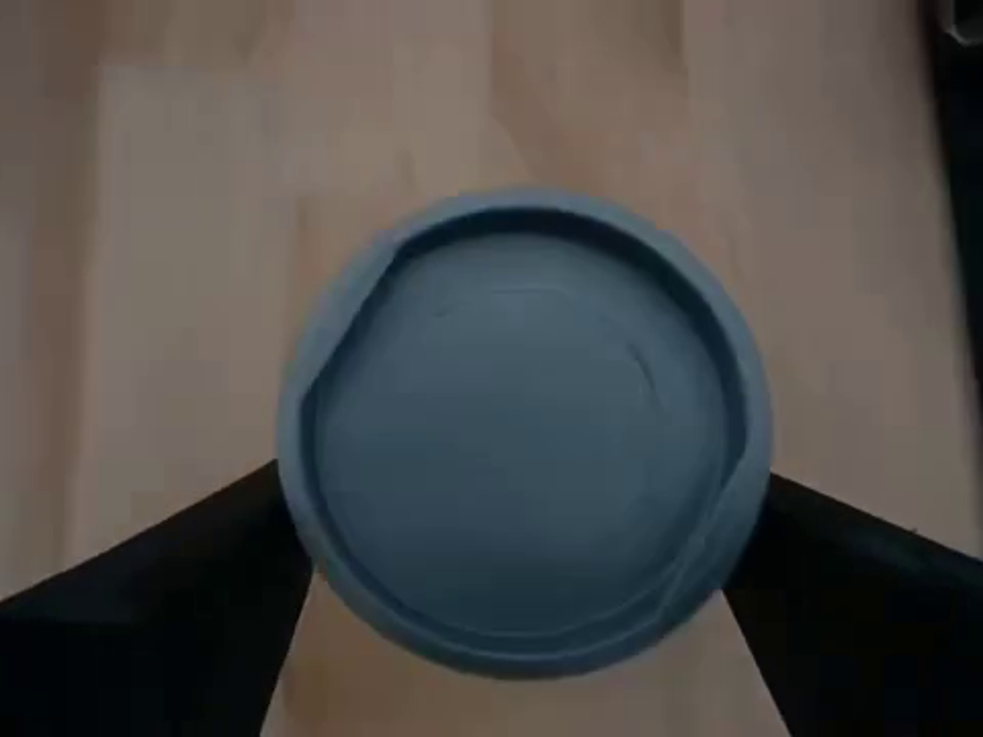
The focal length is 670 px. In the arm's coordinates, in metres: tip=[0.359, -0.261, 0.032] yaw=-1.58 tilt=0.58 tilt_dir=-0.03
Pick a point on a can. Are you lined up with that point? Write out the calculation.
Can: pixel (519, 418)
Spot straight below the gripper: (524, 491)
Gap right in the picture ≈ -0.003 m
Gap up in the picture ≈ 0.008 m
Picture right, in the arm's axes = (cos(yaw), sin(yaw)) = (cos(-1.58), sin(-1.58)) = (-0.009, -1.000)
Picture up, in the arm's axes = (-sin(yaw), cos(yaw)) = (1.000, -0.009)
Move = gap right × picture right + gap up × picture up = -0.003 × (-0.009, -1.000) + 0.008 × (1.000, -0.009) = (0.008, 0.003) m
Goal = tip + move = (0.359, -0.261) + (0.008, 0.003) = (0.367, -0.258) m
Length of the move = √(0.008² + 0.003²) = 0.009 m
Lined up (within 0.02 m)? 0.009 < 0.02, so yes
